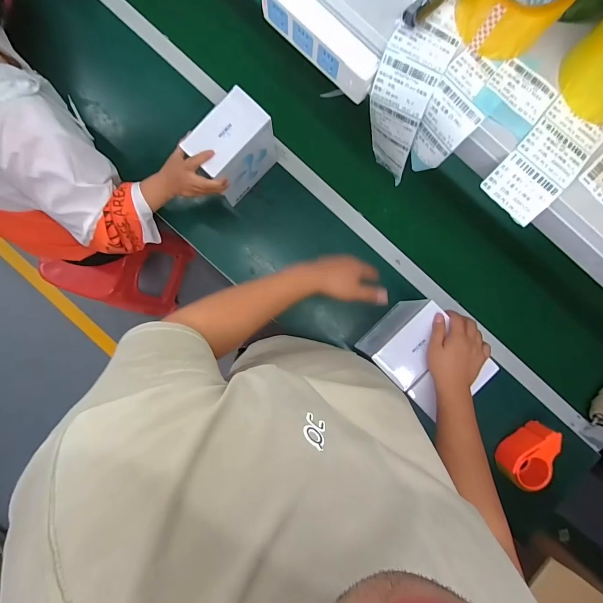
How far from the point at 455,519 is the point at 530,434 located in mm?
621

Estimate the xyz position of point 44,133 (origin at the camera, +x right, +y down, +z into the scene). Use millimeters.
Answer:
(-459, -300, 591)

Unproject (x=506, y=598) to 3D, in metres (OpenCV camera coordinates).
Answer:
(0.158, 0.229, 0.255)

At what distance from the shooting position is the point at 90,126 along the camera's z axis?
2.744ft

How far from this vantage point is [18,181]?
0.620 metres

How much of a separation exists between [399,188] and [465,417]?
0.536 m

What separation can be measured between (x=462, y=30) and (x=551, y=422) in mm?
874

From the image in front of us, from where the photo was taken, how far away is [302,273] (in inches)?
20.75

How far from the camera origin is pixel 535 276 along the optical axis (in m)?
0.811

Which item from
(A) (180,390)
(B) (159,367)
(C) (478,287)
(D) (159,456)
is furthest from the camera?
(C) (478,287)

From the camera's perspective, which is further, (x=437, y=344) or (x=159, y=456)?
(x=437, y=344)

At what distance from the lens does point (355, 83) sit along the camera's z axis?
407mm

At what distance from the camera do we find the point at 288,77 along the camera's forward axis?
0.770 m

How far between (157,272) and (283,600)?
4.918ft

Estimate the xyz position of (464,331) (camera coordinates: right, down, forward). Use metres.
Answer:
(0.298, 0.055, 0.605)

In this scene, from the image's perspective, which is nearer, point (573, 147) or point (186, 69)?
point (573, 147)

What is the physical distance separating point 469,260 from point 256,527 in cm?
85.7

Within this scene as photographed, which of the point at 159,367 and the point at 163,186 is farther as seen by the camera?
the point at 163,186

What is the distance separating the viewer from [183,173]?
0.662 metres

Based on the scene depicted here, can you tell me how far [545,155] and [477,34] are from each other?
0.149 metres

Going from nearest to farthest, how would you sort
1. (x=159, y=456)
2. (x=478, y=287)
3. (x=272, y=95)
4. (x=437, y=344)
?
(x=159, y=456)
(x=437, y=344)
(x=272, y=95)
(x=478, y=287)

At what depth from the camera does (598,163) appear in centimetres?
37.2

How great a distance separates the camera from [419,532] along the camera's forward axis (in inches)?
10.24
